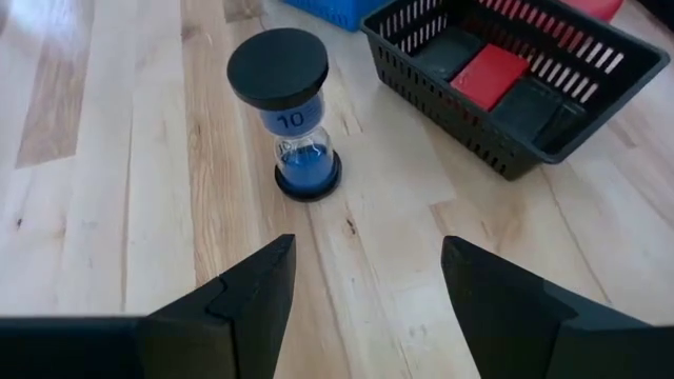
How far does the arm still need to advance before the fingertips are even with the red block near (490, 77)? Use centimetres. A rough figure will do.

About 16 centimetres.

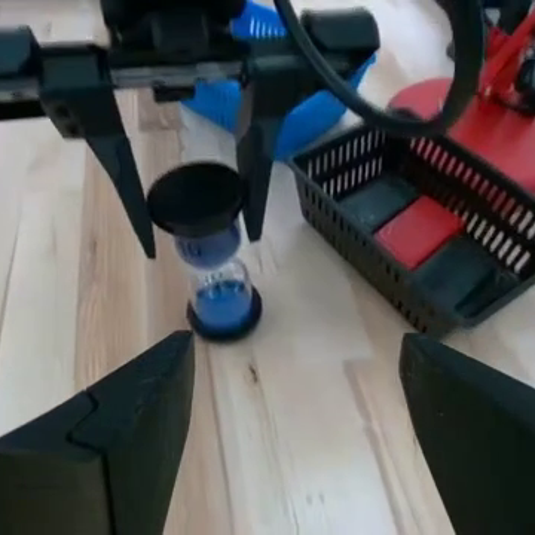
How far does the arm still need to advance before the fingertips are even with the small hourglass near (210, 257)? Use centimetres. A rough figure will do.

About 12 centimetres.

